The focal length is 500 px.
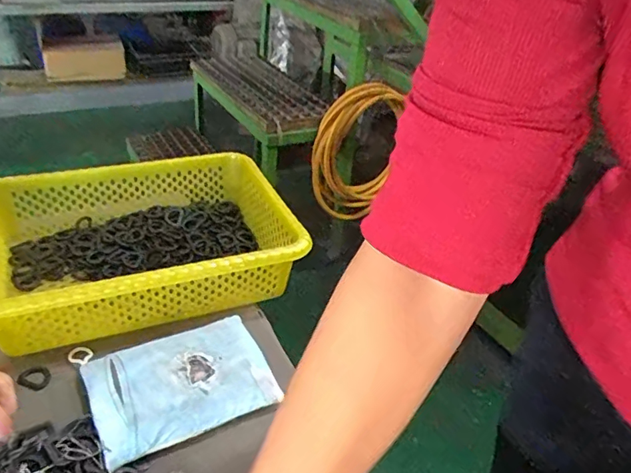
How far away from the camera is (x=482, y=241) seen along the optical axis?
27.8cm

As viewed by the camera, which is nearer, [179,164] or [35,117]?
[179,164]

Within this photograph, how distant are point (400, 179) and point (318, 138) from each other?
1.149m

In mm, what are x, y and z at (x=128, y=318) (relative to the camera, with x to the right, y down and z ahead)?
(-199, 87, 525)

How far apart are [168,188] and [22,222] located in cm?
19.4

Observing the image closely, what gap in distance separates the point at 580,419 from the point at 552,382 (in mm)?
38

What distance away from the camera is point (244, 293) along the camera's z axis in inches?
22.74

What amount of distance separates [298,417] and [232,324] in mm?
273

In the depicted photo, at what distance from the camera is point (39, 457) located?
0.394 metres

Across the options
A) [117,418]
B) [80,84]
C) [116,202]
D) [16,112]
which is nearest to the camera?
[117,418]

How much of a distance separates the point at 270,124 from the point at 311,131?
0.461 ft

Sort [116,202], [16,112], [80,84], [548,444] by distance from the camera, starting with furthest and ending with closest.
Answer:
[80,84], [16,112], [116,202], [548,444]

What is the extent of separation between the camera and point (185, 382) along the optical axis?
45.7cm

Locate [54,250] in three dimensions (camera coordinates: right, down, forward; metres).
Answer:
(-0.337, 0.018, 0.632)

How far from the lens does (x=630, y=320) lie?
34.7 cm

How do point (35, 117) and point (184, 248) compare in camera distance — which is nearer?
point (184, 248)

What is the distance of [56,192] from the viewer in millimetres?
643

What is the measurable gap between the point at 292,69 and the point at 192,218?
192.3 cm

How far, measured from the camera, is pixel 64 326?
0.489 metres

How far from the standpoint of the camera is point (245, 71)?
2.060 meters

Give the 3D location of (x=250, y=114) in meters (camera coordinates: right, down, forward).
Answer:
(-0.180, -0.338, 1.383)

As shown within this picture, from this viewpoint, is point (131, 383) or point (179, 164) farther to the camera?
point (179, 164)

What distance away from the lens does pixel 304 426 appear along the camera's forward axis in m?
0.273
